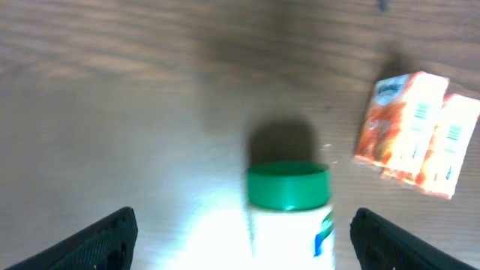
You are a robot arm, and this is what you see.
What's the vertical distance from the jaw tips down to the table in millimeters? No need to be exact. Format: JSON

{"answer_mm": 125}

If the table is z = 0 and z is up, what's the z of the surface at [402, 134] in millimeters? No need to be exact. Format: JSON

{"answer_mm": 52}

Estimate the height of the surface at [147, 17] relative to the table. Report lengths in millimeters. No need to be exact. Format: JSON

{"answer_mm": 0}

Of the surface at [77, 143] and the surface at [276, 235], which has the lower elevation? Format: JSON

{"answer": "surface at [77, 143]"}

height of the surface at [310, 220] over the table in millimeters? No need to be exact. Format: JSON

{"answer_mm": 67}

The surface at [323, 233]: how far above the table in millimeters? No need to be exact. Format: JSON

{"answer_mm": 64}

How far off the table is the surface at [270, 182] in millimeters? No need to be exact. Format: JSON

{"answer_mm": 56}

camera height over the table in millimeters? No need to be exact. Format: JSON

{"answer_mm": 219}

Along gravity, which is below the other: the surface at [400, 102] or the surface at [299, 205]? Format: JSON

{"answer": "surface at [400, 102]"}

